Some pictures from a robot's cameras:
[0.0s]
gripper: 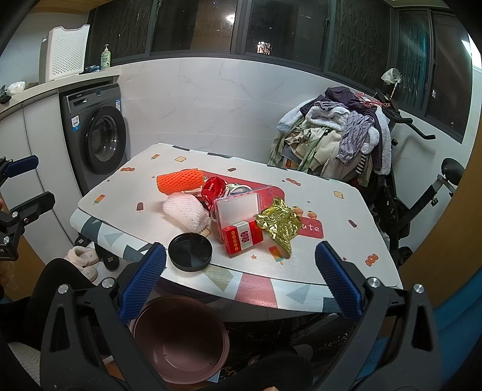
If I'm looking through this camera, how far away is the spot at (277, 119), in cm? ~131.2 cm
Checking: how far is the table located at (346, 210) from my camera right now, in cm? ~56.7 cm
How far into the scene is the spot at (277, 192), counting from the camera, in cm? ~61.8 cm
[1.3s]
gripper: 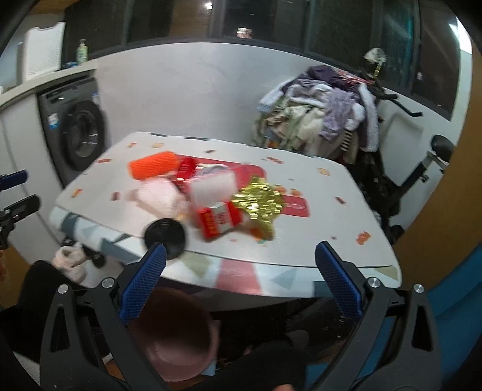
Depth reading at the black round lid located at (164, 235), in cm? ~34.9 cm
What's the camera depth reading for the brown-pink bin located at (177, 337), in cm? ~42.0 cm
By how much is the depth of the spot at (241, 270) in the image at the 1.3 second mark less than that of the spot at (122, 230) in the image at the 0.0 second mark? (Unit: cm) 7.4 cm
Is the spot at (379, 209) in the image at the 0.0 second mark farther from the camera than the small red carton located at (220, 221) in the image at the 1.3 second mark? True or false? True
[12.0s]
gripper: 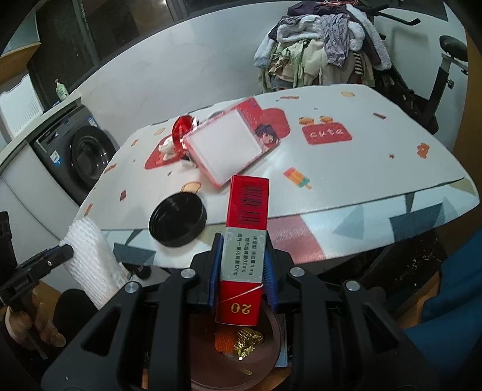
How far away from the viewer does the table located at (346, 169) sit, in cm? ~25.4 cm
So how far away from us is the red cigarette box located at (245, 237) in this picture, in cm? ~9.8 cm
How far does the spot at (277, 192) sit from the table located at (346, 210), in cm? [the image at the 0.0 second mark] ~25.8 cm
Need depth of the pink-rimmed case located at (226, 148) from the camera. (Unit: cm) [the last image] ~29.0 cm
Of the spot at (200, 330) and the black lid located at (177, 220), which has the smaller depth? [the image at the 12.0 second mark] The black lid located at (177, 220)
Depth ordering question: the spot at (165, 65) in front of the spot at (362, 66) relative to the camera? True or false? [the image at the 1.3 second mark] True
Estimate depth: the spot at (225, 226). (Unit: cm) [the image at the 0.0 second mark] ~40.6 cm
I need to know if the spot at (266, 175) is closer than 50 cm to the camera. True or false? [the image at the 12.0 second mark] True
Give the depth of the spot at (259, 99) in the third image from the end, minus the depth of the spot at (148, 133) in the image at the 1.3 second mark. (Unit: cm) 47.9 cm
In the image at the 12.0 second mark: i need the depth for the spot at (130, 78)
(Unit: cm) ~92.7 cm
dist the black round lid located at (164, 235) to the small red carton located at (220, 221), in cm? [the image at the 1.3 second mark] ~11.9 cm
